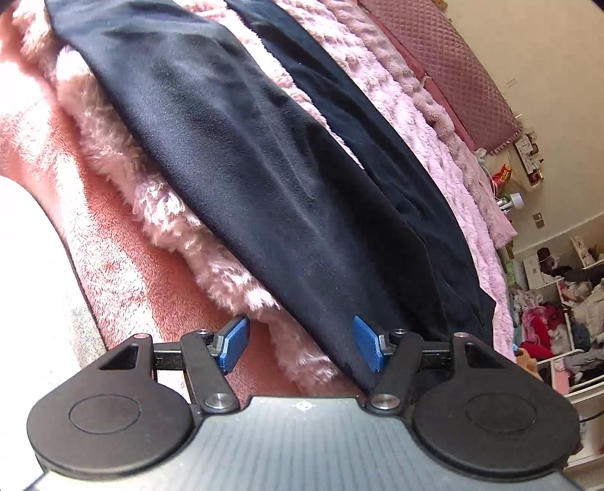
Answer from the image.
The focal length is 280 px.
From the camera, how far is the dark pants at x=234, y=159 (cm)? 16.2 centimeters
Along the viewing direction, how far away is point x=483, y=152 (cm)? 163.8 centimeters
Does point x=469, y=139 or point x=165, y=164 sit farther from the camera? Point x=469, y=139
From where this photo was taken, how far away is point x=275, y=263 (cm)? 15.8 centimeters
